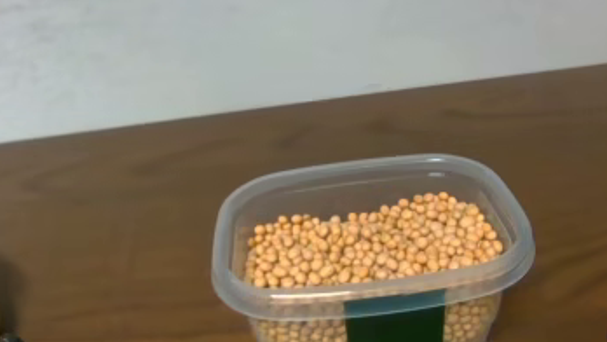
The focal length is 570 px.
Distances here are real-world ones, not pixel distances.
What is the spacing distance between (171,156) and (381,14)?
0.255 metres

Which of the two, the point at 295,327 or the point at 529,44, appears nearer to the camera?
the point at 295,327

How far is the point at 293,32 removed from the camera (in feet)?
1.923

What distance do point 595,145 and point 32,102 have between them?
1.797 feet

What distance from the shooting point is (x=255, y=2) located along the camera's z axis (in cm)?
56.9

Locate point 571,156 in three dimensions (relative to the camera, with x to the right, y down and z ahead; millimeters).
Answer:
(219, -12, 459)

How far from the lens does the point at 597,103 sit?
1.755 ft

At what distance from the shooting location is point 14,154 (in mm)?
595

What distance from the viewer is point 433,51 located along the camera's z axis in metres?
0.607

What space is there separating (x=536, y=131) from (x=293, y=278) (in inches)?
12.41

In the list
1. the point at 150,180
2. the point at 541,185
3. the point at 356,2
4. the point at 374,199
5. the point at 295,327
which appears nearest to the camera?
the point at 295,327

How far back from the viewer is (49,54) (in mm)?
577

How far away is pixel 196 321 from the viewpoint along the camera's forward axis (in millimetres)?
344

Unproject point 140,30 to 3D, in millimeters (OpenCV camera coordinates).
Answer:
(-163, -141, 573)

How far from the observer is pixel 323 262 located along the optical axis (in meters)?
0.295

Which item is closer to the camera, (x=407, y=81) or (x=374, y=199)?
(x=374, y=199)

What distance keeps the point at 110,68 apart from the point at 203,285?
12.26 inches

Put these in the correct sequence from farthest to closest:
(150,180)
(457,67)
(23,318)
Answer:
(457,67)
(150,180)
(23,318)

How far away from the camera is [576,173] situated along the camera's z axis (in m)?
0.435

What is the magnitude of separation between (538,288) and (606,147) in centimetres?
19.3

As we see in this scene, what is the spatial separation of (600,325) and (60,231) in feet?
1.283

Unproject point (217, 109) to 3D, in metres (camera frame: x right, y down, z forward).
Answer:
(-0.094, -0.067, 0.620)
